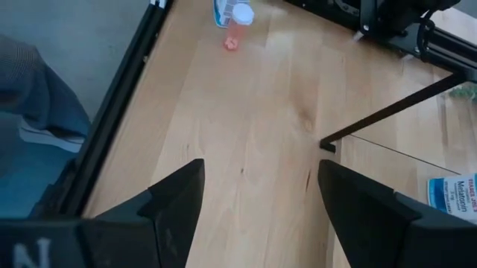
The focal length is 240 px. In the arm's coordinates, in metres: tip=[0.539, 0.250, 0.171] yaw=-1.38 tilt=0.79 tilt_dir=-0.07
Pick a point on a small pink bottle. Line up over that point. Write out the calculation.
Small pink bottle: pixel (242, 12)
Spot straight below the gripper: (207, 208)
Gap right in the image ≈ 0.021 m
Gap up in the image ≈ 0.219 m
Image right, in the arm's axes = (cos(yaw), sin(yaw)) = (cos(-1.38), sin(-1.38)) = (0.190, -0.982)
Image up, in the arm's axes = (-sin(yaw), cos(yaw)) = (0.982, 0.190)
Move = gap right * image right + gap up * image up = 0.021 * (0.190, -0.982) + 0.219 * (0.982, 0.190) = (0.219, 0.021) m
Goal = tip + move = (0.539, 0.250) + (0.219, 0.021) = (0.758, 0.271) m
Length of the move = sqrt(0.219^2 + 0.021^2) = 0.220 m
Lined up already (within 0.02 m)? 0.220 >= 0.02, so no
